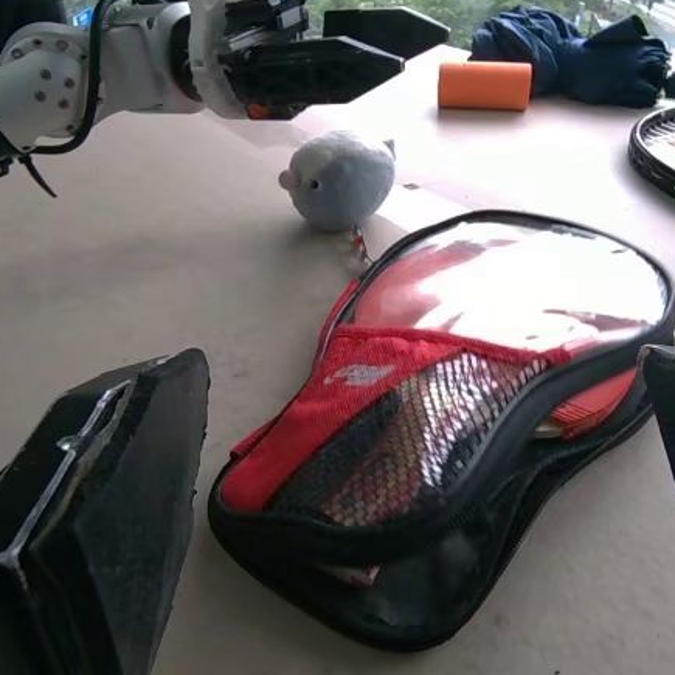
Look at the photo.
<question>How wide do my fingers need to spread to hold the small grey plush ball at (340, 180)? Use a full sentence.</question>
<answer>Edge to edge, the small grey plush ball at (340, 180) spans 7.5 cm.</answer>
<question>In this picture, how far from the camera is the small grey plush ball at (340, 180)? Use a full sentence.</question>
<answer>The small grey plush ball at (340, 180) sits 38.3 cm from the camera.</answer>
